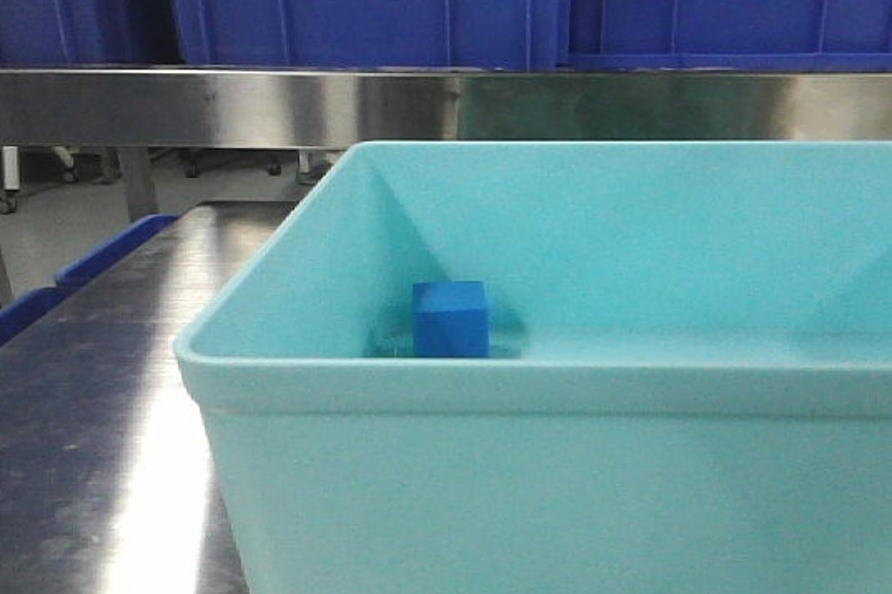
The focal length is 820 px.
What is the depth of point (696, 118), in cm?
61.9
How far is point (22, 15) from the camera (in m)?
0.68
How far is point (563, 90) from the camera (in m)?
0.62
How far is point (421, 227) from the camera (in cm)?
41.9
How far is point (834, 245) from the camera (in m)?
0.42
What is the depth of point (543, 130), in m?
0.63
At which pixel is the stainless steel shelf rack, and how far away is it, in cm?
(192, 110), 63.5 cm
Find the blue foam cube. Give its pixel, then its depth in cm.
(453, 318), 37.7 cm
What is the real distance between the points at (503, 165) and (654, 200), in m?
0.08
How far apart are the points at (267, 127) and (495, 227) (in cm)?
29.8
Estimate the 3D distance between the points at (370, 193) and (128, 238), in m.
1.10
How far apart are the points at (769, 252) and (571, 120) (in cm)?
25.5
